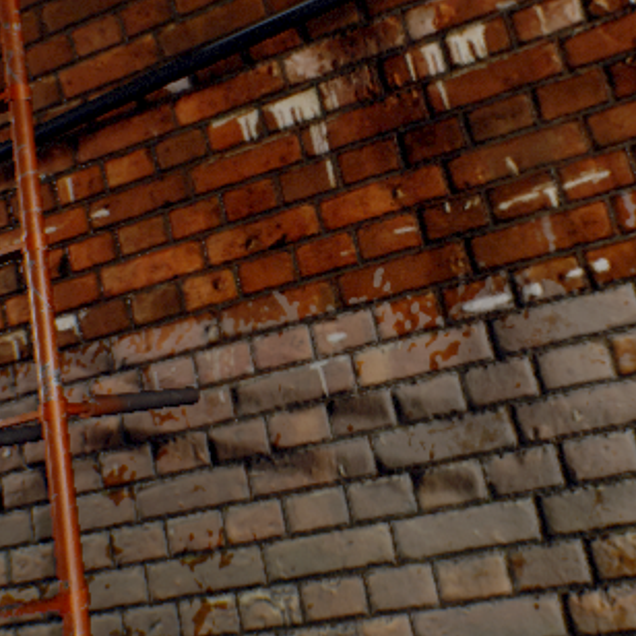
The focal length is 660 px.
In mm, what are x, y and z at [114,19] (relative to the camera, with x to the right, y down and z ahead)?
(-538, -798, 1707)

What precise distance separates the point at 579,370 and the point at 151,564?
1104 mm

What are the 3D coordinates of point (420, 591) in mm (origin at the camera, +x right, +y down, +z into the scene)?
(221, 565, 1465)

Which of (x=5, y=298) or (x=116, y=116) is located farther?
(x=5, y=298)

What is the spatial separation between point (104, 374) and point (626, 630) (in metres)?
1.31

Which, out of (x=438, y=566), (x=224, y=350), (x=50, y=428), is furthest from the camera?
(x=224, y=350)

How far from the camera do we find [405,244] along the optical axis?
1483 millimetres

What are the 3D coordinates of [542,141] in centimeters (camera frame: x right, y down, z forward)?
(49, -39, 137)

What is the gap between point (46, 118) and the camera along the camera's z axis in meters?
1.81

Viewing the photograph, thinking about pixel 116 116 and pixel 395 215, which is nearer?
pixel 395 215

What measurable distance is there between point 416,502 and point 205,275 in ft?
2.39

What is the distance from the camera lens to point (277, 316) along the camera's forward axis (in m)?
1.60

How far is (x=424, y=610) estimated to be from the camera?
1461 millimetres

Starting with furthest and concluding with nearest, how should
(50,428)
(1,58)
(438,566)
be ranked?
1. (1,58)
2. (438,566)
3. (50,428)

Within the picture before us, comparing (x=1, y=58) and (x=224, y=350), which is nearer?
(x=224, y=350)

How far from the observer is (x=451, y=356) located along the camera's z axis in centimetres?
145

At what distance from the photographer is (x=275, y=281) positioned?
5.24 ft

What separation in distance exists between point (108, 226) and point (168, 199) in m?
0.19

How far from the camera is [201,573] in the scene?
1654 millimetres

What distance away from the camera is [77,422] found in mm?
1793

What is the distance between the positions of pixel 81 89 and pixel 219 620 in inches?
54.2

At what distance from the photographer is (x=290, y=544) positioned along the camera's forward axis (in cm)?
158

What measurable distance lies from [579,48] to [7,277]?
1586mm
